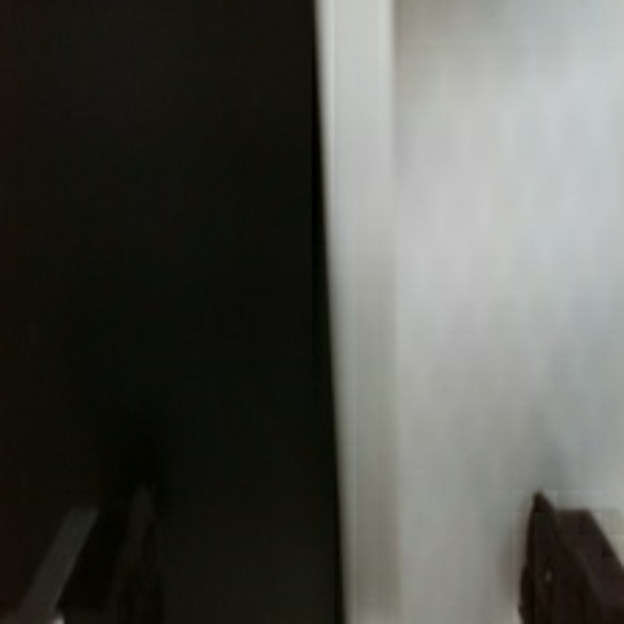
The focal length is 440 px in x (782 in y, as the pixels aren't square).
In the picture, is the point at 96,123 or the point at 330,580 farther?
the point at 330,580

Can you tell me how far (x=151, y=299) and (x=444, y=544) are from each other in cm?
6.7

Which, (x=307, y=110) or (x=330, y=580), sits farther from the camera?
(x=330, y=580)

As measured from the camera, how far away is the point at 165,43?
2.89 inches

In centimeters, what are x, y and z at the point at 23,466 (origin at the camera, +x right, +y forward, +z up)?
(-6.0, 9.0, -1.8)

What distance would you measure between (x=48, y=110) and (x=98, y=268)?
0.056ft

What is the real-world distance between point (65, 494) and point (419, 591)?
0.252 feet

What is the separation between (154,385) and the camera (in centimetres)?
8.7

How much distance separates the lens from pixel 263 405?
8.8 cm

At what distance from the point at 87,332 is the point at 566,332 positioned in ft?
0.30

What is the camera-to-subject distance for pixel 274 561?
0.10 meters

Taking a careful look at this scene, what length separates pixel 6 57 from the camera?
0.07m

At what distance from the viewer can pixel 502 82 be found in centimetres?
7.6

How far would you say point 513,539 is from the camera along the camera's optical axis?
96 mm

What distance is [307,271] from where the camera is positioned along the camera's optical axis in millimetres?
82

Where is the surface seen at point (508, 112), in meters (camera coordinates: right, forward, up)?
(0.034, 0.077, 0.019)

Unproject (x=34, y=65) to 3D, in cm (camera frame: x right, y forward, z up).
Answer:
(-4.7, 7.4, 2.3)

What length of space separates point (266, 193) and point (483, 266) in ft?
0.14

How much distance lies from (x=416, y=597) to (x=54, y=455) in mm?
79

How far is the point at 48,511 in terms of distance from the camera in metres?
0.09
